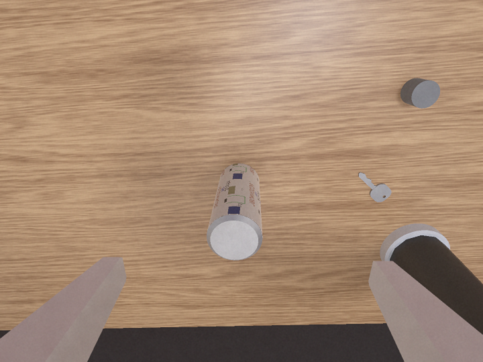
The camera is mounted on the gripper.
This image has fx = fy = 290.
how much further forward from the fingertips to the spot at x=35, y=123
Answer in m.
Roughly 0.262 meters ahead of the tips.
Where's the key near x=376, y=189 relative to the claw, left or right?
Right for the key near x=376, y=189.
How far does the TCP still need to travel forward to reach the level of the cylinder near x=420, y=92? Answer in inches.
Estimated 9.1 inches.
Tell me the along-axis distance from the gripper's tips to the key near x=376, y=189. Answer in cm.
Roughly 25.7 centimeters ahead of the tips.
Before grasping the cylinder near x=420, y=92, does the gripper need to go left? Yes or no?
No.
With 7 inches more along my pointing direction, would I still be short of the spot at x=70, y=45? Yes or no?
Yes.
